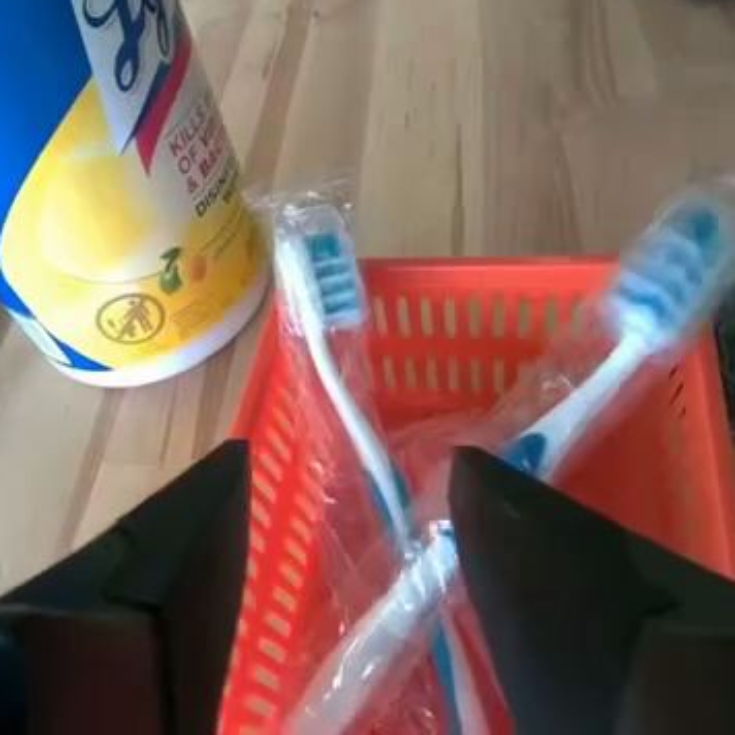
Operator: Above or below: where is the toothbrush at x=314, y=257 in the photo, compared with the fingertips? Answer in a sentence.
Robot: The toothbrush at x=314, y=257 appears above the fingertips in the photo.
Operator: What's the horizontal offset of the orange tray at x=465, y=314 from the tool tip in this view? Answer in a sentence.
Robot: It comes to 1.6 inches to the right.
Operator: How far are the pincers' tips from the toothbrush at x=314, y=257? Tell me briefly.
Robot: About 3.8 inches straight-line.
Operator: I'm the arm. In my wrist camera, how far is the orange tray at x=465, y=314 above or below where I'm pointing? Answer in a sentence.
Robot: Go 0.1 inches up.
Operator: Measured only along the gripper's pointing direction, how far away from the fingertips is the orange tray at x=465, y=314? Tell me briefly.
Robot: 3.8 inches or so.
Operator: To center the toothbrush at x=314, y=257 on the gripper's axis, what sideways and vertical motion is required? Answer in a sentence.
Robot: It's 0.2 inches to the left and 0.8 inches up.
